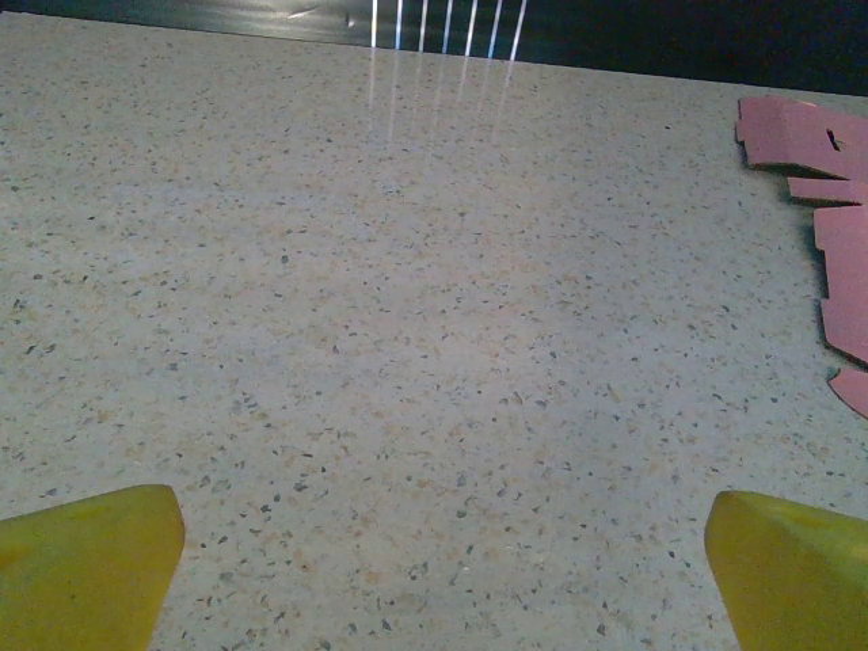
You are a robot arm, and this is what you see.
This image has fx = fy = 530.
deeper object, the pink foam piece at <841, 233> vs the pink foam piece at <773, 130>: the pink foam piece at <773, 130>
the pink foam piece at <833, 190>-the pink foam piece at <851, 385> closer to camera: the pink foam piece at <851, 385>
